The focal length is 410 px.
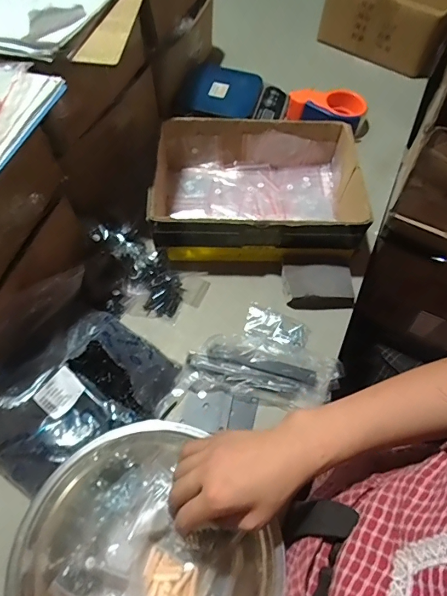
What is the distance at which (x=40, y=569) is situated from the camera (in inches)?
17.53

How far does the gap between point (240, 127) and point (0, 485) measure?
0.599 m

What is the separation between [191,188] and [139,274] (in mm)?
194

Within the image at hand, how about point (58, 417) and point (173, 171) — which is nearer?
point (58, 417)

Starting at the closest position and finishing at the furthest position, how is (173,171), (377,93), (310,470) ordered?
1. (310,470)
2. (173,171)
3. (377,93)

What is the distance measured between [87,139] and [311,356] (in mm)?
450

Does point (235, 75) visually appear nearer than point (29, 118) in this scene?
No

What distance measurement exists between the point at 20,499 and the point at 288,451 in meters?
0.330

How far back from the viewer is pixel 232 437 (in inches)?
15.39

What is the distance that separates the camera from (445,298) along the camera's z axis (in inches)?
26.63

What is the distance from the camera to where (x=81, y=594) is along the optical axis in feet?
1.384

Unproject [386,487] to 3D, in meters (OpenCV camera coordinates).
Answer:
(0.128, 0.148, 0.321)

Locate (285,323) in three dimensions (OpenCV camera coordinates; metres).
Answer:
(0.089, 0.036, 0.585)

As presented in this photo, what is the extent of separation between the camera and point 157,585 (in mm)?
418

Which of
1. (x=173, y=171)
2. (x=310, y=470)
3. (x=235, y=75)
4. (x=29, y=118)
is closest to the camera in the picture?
(x=310, y=470)

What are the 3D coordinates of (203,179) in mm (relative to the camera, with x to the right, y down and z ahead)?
(-34, -202, 699)

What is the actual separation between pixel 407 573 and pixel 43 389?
38.7 cm

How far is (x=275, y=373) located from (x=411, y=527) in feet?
0.886

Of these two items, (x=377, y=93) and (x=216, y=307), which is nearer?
(x=216, y=307)

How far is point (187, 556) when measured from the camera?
0.441 m

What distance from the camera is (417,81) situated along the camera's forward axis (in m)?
0.906

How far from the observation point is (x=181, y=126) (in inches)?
26.10

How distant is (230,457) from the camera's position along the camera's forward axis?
0.367m
